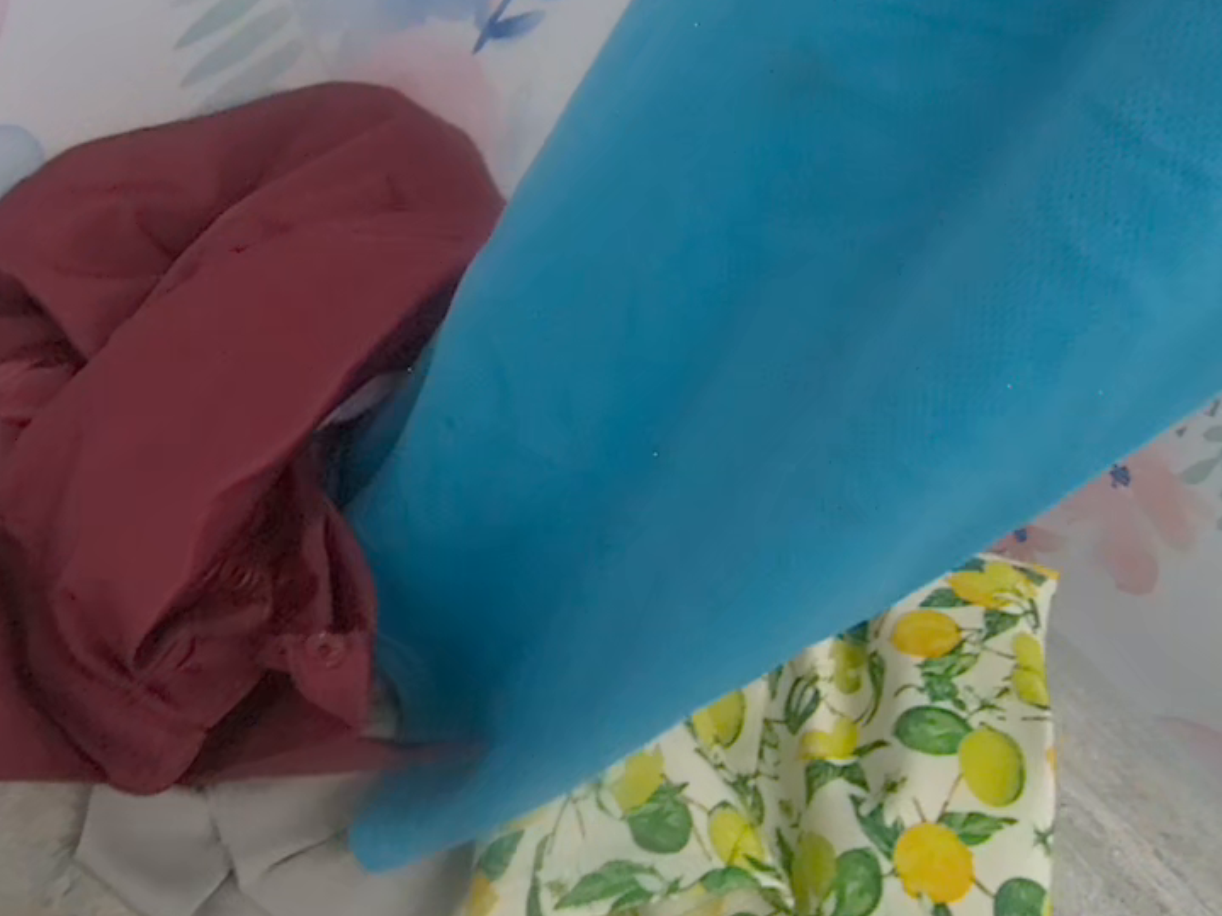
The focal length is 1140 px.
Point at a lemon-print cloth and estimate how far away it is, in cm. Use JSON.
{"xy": [782, 894], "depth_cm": 35.3}
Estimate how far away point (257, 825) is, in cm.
38.3
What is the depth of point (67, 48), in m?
0.480
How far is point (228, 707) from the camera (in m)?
0.359
